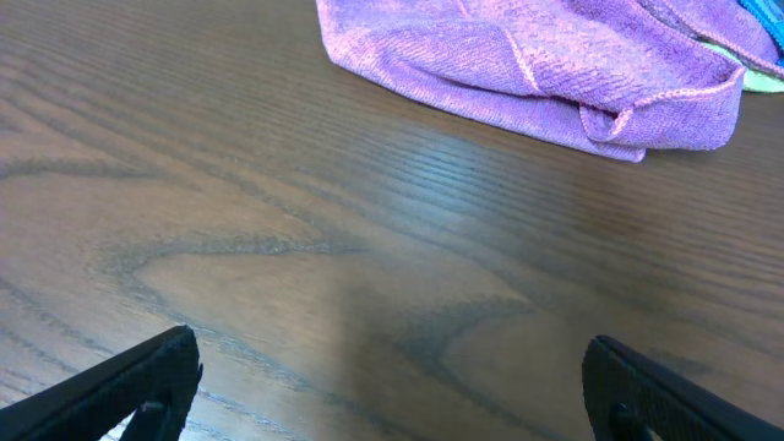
gripper has to go right for the green cloth located at 763,83?
Yep
Could you tell me how far to the left or right the purple cloth located at 586,74 is from the fingers?
3.7 inches to the right
If I want the jaws centered on the purple cloth located at 586,74 vertically in the wrist view, how far up or down do I go?
2.2 inches up
Along the approach direction, how far is the purple cloth located at 586,74 past the fingertips?
Approximately 5.1 inches
Does the TCP fall short of the green cloth located at 763,83 after 10 inches along its heading?
Nope
